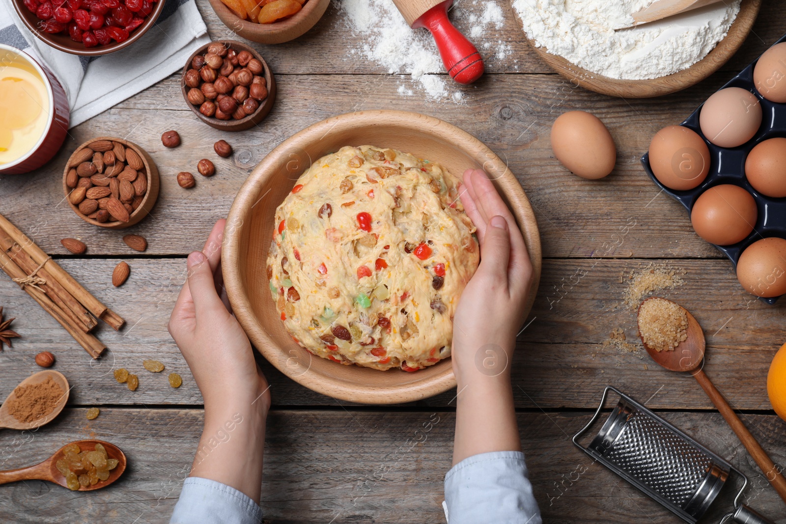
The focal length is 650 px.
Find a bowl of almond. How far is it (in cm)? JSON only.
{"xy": [111, 182], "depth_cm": 55.3}
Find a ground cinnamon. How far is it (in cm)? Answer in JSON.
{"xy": [35, 400], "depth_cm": 56.6}
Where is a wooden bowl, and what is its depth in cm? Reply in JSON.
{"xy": [262, 225], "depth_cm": 52.6}
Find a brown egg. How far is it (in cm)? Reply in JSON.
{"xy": [583, 145], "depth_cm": 53.6}
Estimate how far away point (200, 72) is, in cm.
55.5
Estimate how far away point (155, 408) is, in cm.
57.9
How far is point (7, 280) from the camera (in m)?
0.580
